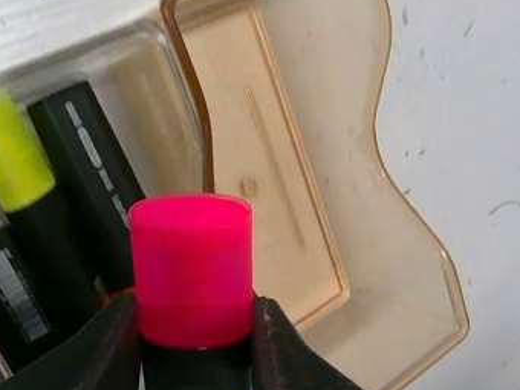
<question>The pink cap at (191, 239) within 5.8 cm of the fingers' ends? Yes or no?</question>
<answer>Yes</answer>
